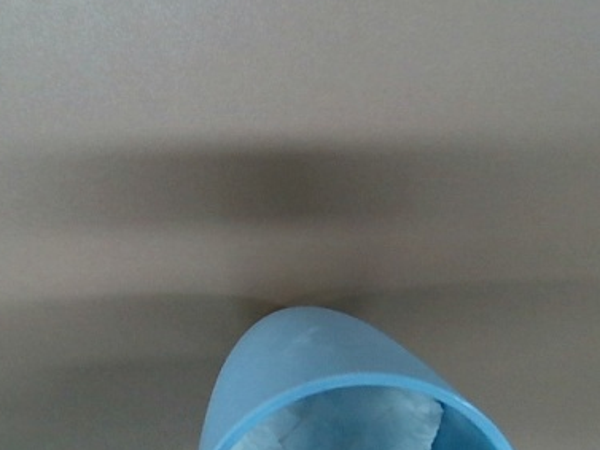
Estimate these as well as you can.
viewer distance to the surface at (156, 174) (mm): 220
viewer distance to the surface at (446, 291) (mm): 256
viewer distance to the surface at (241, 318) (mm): 242
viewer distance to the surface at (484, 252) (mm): 254
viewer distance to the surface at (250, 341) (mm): 200
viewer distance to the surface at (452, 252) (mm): 251
